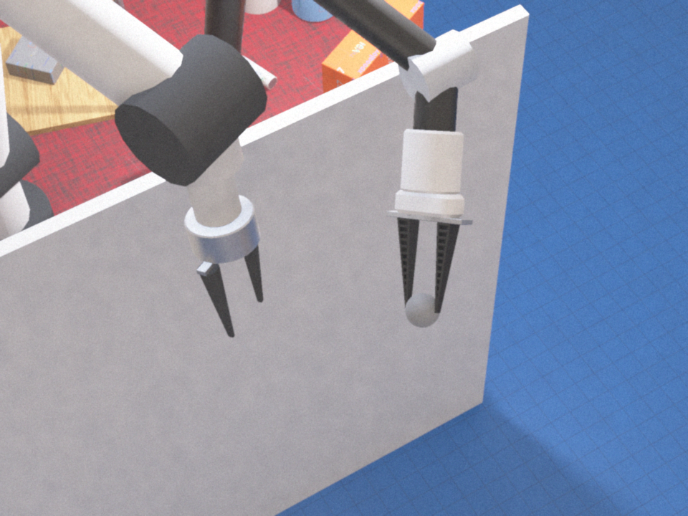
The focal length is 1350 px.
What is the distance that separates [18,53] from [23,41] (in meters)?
0.024

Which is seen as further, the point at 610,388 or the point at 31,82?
the point at 610,388

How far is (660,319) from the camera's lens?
2.674 metres

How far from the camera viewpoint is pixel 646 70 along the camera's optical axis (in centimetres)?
304.9

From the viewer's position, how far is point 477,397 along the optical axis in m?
2.550

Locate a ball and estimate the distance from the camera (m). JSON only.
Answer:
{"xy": [421, 310], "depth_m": 1.534}

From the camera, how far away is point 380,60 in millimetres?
1834

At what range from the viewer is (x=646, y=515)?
96.04 inches

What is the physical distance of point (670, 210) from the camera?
2825 millimetres

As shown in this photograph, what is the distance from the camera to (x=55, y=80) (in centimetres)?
206.3

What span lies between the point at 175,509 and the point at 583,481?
2.482ft

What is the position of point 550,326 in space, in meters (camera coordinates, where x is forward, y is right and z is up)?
(2.672, 0.408, -0.135)

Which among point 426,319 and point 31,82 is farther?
point 31,82

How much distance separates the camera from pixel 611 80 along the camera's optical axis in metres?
3.034

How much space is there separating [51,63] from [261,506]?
34.14 inches

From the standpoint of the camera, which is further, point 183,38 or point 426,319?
point 183,38

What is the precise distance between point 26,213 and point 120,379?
0.870ft

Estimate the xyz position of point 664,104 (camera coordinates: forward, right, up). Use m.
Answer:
(2.990, 0.709, 0.338)
